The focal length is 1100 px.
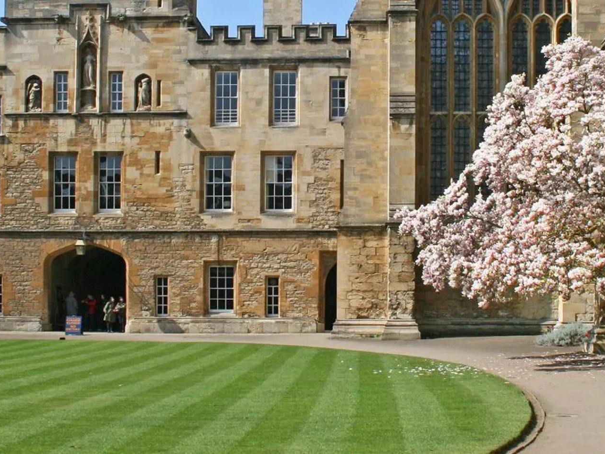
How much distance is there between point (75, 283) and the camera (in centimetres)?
3780

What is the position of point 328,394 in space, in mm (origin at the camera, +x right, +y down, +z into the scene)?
(346, 2251, 14722)

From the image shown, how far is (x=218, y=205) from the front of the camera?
34.9m

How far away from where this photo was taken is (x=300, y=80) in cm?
3464

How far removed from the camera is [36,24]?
35.8 m

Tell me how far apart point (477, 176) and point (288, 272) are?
1265cm

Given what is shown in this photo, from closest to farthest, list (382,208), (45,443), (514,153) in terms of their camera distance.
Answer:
(45,443) < (514,153) < (382,208)

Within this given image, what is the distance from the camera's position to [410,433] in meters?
11.3

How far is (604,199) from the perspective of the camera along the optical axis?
20.1m

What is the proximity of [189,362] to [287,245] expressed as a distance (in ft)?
45.4

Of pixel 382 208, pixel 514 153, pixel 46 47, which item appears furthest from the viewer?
pixel 46 47

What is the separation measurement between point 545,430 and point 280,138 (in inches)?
924

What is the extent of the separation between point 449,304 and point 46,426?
1910cm

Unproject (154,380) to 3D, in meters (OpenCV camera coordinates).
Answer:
(-2.25, 2.34, 16.78)

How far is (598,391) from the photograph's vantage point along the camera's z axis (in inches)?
602

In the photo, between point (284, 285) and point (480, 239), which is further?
point (284, 285)

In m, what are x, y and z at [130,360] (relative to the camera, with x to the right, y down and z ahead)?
(-3.32, 2.57, 21.26)

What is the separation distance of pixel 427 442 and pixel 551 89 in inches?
474

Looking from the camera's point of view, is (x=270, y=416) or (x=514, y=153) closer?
(x=270, y=416)

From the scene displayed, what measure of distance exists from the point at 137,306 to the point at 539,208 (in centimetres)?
1835

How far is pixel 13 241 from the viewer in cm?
3555

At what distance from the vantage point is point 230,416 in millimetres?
12477

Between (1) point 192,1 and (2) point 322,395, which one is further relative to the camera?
(1) point 192,1
